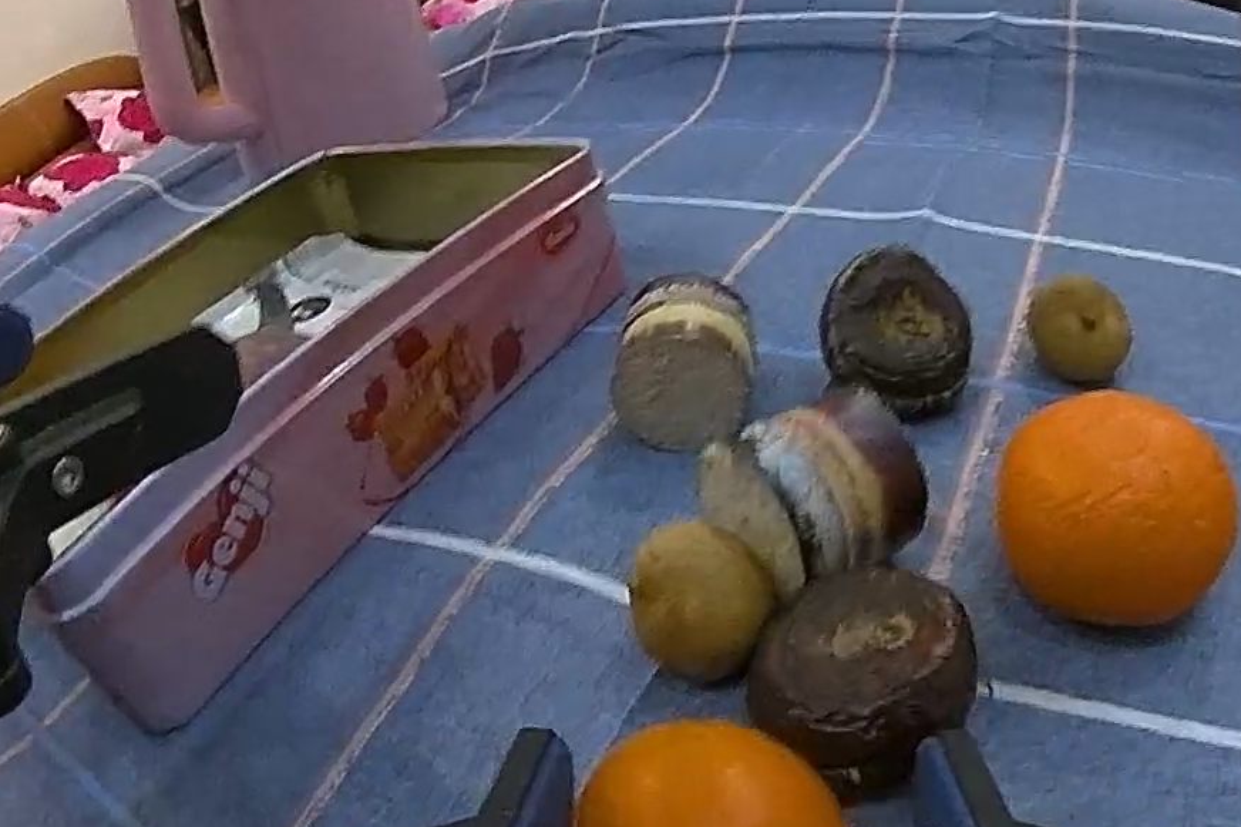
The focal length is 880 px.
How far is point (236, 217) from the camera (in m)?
0.278
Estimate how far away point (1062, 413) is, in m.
0.153
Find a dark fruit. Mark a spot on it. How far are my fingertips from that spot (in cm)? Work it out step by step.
Where the fingertips would meet: at (744, 765), depth ≈ 12.9 cm
Dark fruit: at (897, 330), depth ≈ 19.9 cm
Ahead = object depth - fingertip depth = 19.9 - 12.9 = 7.0 cm
Right of the fingertips ≈ 3.6 cm
Down from the fingertips ≈ -8.2 cm
Total distance = sqrt(ahead^2 + right^2 + down^2) = sqrt(7.0^2 + 3.6^2 + (-8.2)^2) = 11.4 cm
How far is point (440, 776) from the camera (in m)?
0.144
